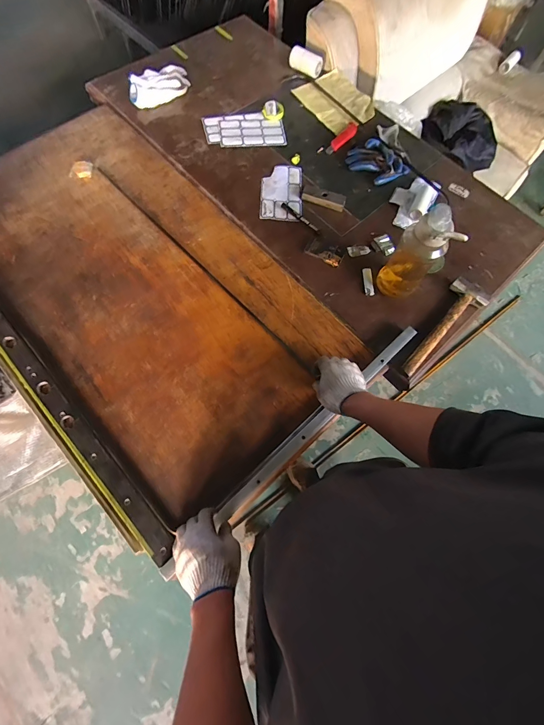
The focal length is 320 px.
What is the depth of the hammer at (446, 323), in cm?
78.3
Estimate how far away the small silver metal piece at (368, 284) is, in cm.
83.6
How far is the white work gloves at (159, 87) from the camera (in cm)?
103.5
